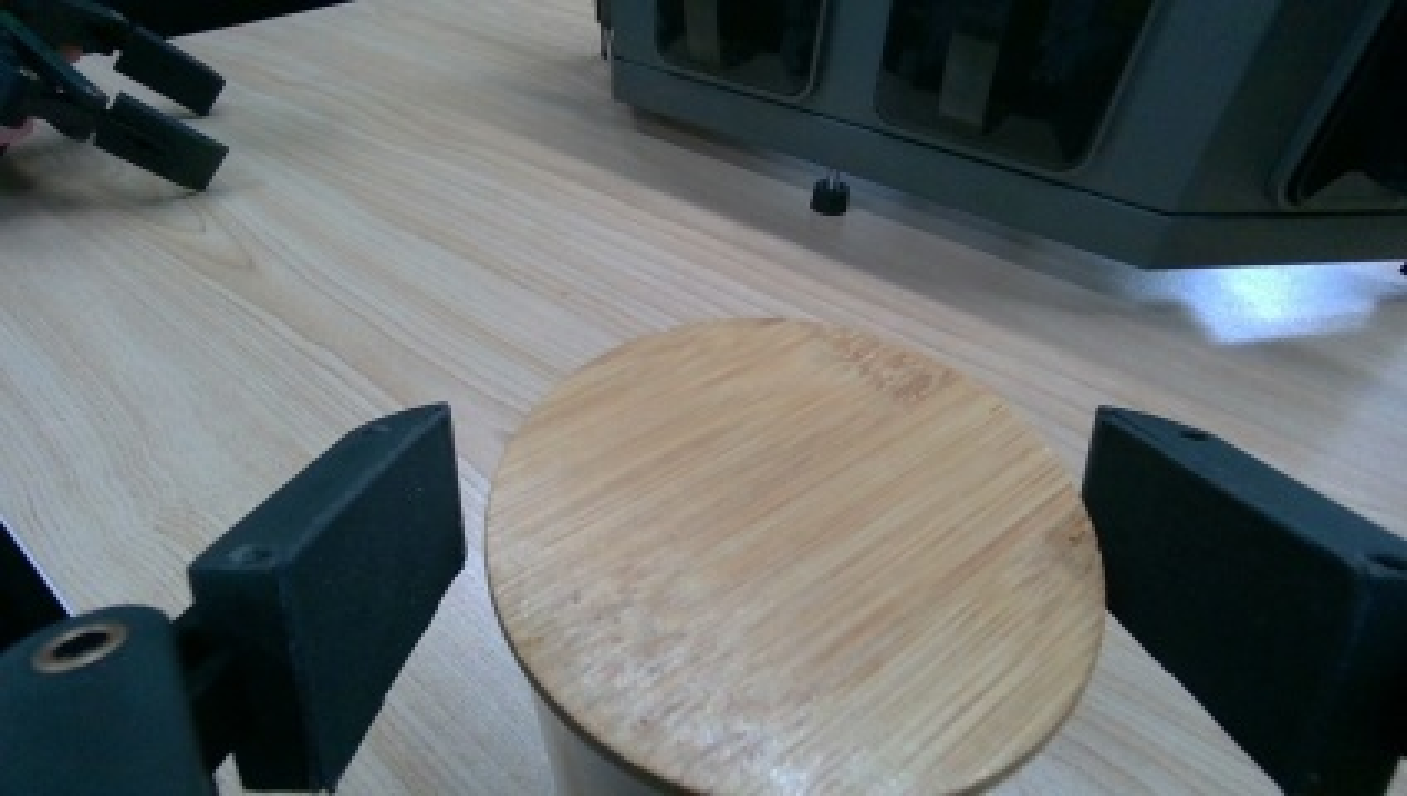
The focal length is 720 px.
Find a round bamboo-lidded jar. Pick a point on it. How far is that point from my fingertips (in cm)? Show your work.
Where the fingertips would meet: at (758, 438), depth ≈ 11.2 cm
Round bamboo-lidded jar: at (791, 538), depth ≈ 7.9 cm
Forward = object depth - fingertip depth = 7.9 - 11.2 = -3.3 cm
Right of the fingertips ≈ 0.1 cm
Down from the fingertips ≈ 0.9 cm
Total distance = √(forward² + right² + down²) = √((-3.3)² + 0.1² + 0.9²) = 3.4 cm
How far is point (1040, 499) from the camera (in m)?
0.08
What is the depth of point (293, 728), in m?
0.06
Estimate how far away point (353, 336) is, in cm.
23.9
